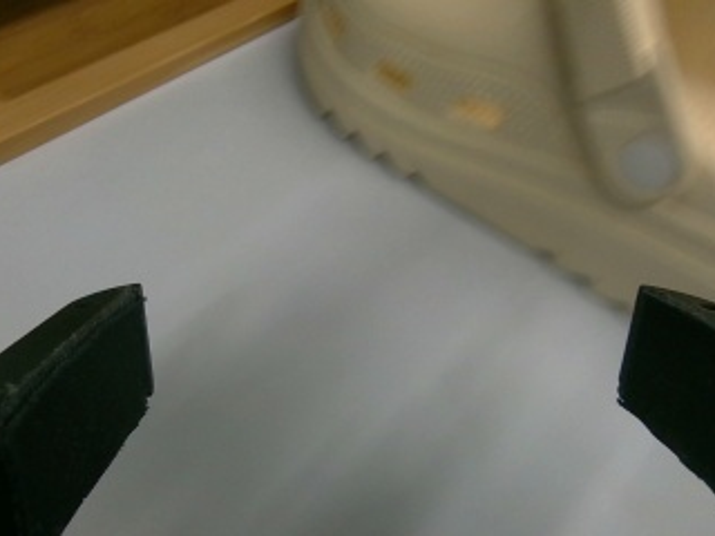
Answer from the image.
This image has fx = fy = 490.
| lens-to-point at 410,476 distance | 15 centimeters |
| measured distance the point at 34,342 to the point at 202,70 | 19 centimeters |
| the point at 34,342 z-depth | 7 centimeters |
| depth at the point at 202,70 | 23 centimeters |
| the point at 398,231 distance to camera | 19 centimeters |
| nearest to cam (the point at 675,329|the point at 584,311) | the point at 675,329 |
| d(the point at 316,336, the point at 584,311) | 10 centimeters |
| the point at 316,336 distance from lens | 17 centimeters |
